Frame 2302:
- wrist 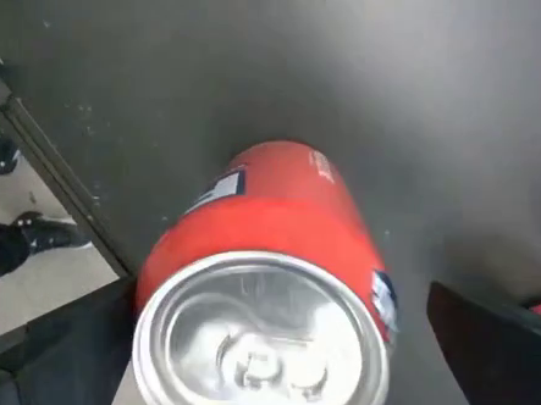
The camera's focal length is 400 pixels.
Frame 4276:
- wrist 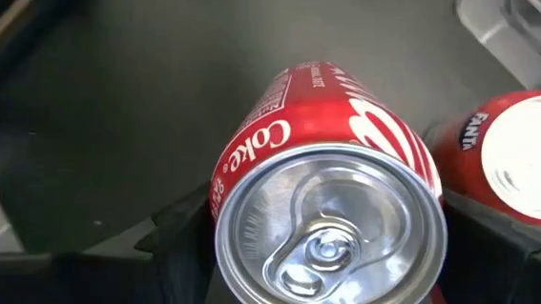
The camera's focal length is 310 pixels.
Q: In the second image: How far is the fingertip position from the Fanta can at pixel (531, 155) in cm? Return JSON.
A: {"value_cm": 10.2}
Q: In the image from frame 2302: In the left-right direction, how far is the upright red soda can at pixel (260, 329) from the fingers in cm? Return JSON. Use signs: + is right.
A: {"right_cm": -0.8}
